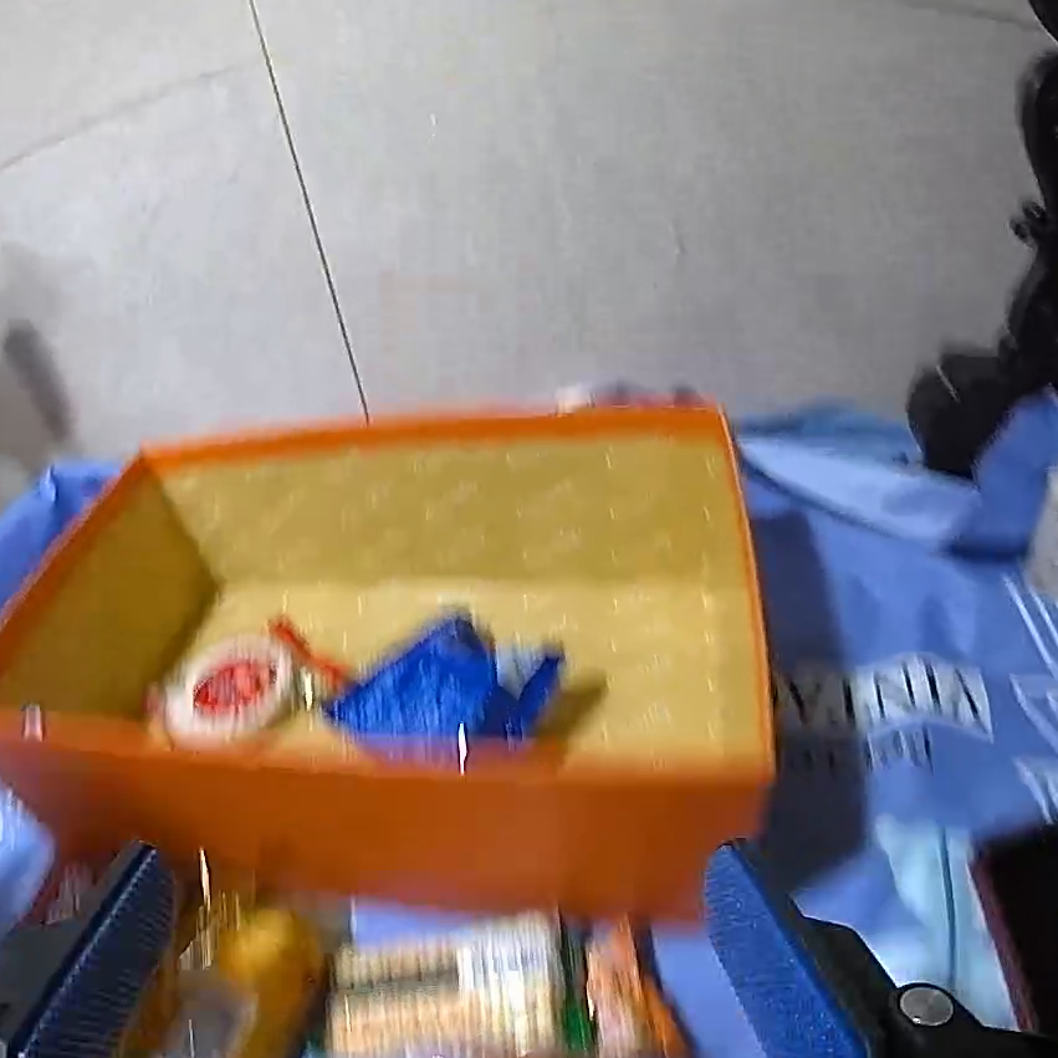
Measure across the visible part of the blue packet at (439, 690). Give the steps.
Actual span ≈ 8.6 cm
Endpoints: (375, 666), (535, 727)
Apparent span = sqrt((535 - 375)^2 + (727 - 666)^2) = 171 px
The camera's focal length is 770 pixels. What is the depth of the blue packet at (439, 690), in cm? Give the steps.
Distance from the camera = focal length * actual span / apparent span = 770 * 8.6 / 171 = 38.7 cm
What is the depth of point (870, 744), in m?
0.32
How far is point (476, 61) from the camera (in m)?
0.36
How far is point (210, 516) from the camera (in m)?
0.46
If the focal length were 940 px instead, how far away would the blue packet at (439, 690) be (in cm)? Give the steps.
Distance from the camera = focal length * actual span / apparent span = 940 * 8.6 / 171 = 47.3 cm
